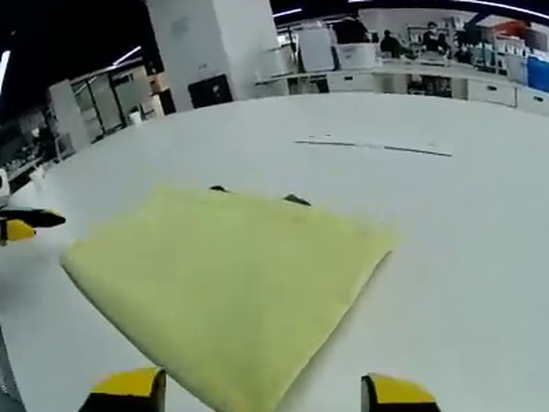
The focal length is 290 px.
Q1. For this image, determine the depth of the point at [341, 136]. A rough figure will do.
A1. 0.52 meters

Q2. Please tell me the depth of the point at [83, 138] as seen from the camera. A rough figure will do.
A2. 4.86 meters

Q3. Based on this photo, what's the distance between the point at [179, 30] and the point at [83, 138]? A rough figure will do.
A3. 3.67 meters

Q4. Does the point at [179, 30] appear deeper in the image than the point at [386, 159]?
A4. Yes

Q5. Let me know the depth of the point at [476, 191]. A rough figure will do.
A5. 0.28 meters

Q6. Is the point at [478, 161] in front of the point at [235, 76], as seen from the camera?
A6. Yes

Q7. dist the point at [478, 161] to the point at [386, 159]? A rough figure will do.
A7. 0.15 meters

